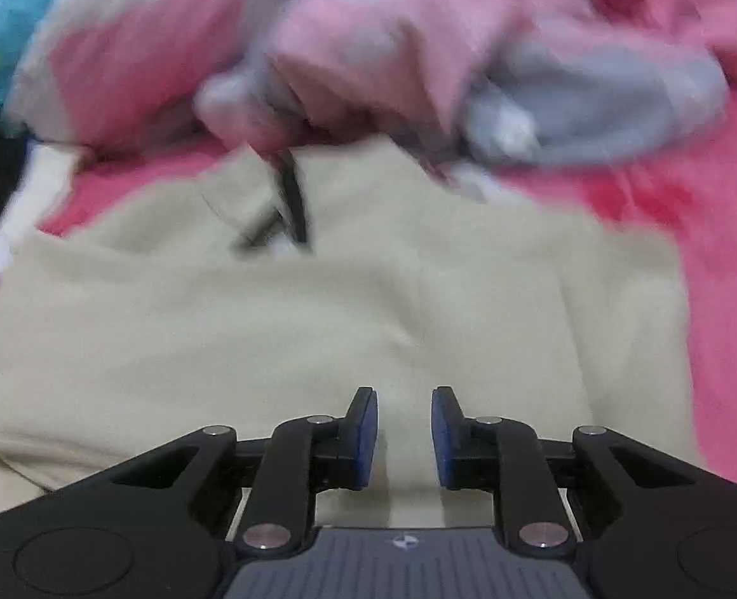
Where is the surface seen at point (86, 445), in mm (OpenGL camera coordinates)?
(-135, -69, -189)

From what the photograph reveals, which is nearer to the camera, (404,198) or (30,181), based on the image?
(404,198)

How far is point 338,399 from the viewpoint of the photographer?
180mm

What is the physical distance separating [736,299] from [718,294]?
1.3 centimetres

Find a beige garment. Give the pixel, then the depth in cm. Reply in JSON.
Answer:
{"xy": [307, 318], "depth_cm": 23.0}

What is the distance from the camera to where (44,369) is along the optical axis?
9.60 inches

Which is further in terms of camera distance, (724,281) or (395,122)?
(395,122)

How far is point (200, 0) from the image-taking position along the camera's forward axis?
1.385ft

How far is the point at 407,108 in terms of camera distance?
1.150 feet

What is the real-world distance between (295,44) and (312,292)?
0.221 meters

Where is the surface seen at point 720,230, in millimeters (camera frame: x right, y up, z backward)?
(260, 50, -279)

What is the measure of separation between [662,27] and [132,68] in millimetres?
714

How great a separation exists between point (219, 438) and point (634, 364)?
16.8 cm

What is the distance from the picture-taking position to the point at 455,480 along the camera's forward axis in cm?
9.0

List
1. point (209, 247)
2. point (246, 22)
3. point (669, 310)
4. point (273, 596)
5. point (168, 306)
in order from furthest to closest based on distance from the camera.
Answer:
point (246, 22), point (209, 247), point (168, 306), point (669, 310), point (273, 596)

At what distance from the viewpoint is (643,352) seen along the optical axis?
0.182 m

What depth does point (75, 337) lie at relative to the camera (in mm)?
268

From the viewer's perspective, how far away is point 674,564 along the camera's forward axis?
0.145ft
